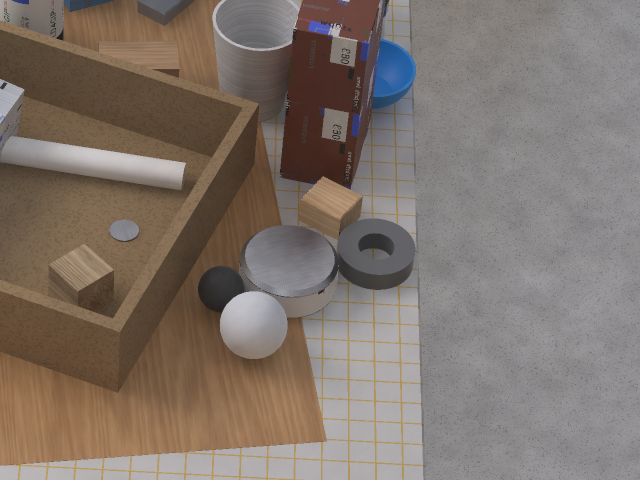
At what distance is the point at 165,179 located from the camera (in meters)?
2.23

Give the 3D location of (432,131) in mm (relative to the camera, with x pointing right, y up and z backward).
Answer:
(166, 160, -3710)

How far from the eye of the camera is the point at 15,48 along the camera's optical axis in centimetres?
227.9

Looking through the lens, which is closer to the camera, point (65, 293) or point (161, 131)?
point (65, 293)

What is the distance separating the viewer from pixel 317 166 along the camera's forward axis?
225.3cm

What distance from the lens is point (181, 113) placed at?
2256 mm

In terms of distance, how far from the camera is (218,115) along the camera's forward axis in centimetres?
224.1

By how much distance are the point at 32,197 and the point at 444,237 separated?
140.1cm

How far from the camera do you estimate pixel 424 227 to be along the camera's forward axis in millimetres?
3570

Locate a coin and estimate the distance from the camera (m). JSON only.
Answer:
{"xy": [124, 230], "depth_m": 2.204}

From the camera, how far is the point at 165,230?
221.1cm

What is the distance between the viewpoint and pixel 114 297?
2.15 meters

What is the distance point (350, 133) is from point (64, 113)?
0.28m

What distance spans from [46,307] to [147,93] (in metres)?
0.29

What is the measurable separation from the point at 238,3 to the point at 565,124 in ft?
4.96

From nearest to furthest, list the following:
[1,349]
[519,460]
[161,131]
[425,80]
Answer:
[1,349], [161,131], [519,460], [425,80]

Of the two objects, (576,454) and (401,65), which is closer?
(401,65)

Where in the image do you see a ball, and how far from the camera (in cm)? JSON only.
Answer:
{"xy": [253, 325], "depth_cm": 207.8}

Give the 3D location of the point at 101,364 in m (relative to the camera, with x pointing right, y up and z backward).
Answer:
(-0.179, -0.102, -2.063)
